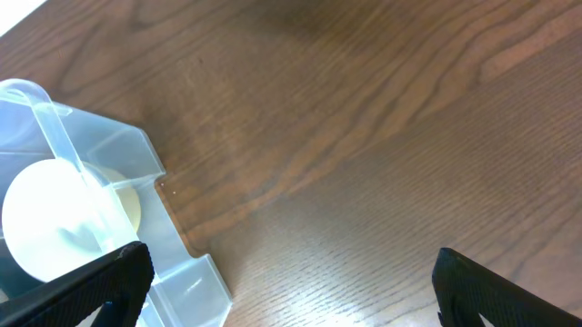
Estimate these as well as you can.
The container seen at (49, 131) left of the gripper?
Yes.
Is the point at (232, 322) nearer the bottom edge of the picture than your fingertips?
Yes.
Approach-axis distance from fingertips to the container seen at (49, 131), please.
Close to 12.6 cm.
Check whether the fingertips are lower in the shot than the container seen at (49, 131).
Yes.
